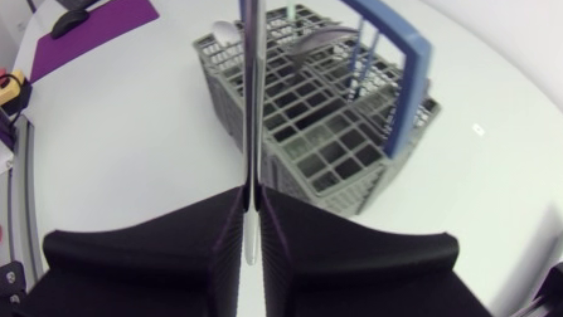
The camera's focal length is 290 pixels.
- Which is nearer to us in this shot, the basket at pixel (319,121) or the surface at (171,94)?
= basket at pixel (319,121)
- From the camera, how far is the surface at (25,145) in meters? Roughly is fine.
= 0.32
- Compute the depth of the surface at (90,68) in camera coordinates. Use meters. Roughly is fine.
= 0.45
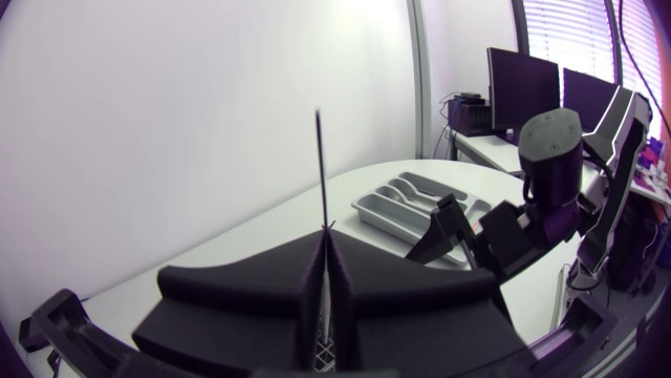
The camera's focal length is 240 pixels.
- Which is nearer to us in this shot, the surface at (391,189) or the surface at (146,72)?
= surface at (146,72)
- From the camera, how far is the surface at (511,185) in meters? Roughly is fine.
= 0.71
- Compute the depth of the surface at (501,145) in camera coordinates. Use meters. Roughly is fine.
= 1.09
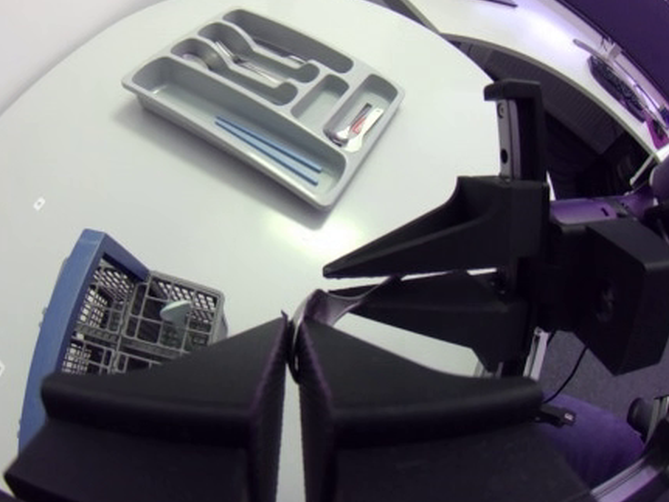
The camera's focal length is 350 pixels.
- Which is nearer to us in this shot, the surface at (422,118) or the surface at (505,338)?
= surface at (505,338)
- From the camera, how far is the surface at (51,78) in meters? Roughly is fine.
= 0.44
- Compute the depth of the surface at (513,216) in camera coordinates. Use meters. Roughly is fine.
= 0.12
